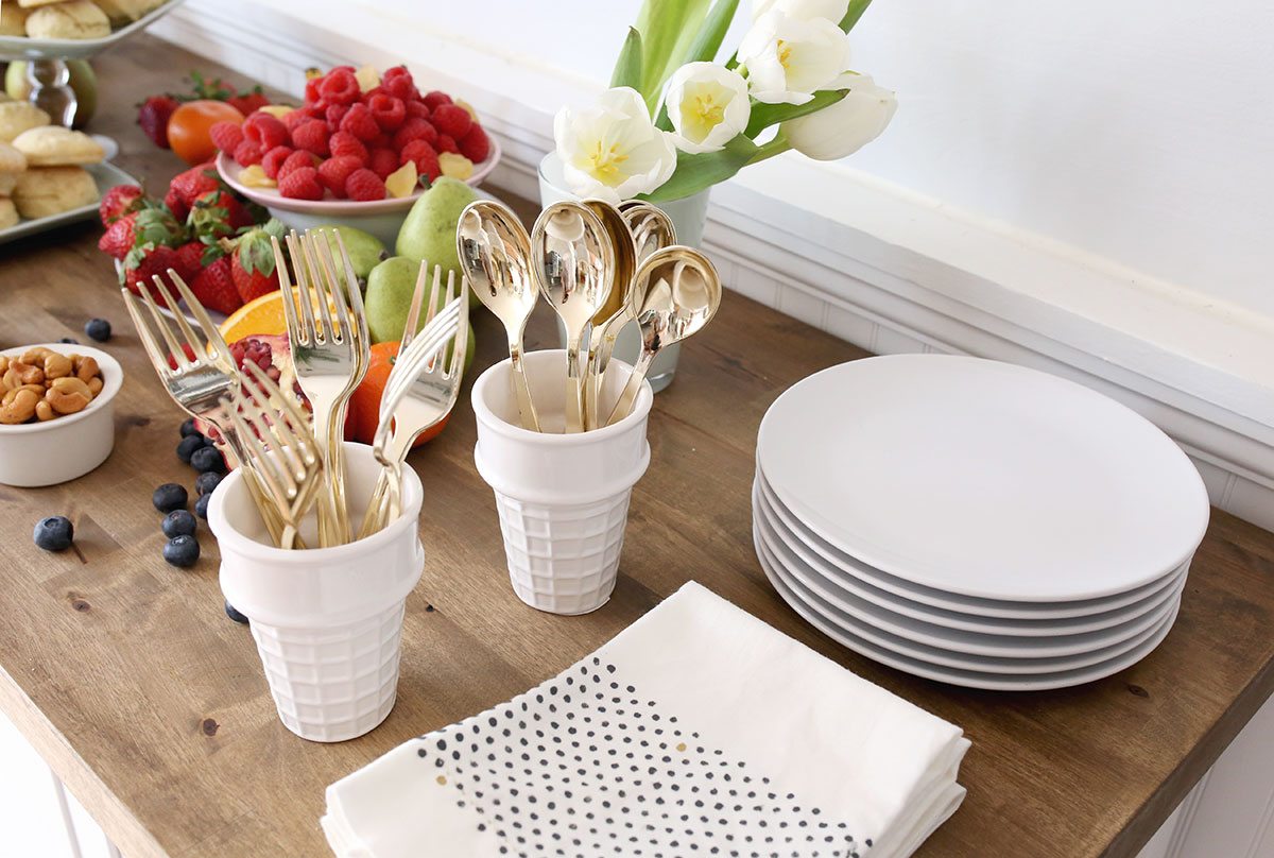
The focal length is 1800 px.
What's the white vase's width (mm)? Digits only.
84

Tell me the width of the white ceramic cup at (x=323, y=603) in the real world. Report lengths in mm. Digits only.
67

At what distance from the camera does the white ceramic cup at (x=323, y=603) appear (mm)? Digits only.
686

Measure longest side of the folded napkin at (x=669, y=756). Report lengths in mm. Digits only.
243

Find the depth of the bowl of raspberries at (x=353, y=150). Report lengths in mm. Digits only.
1036

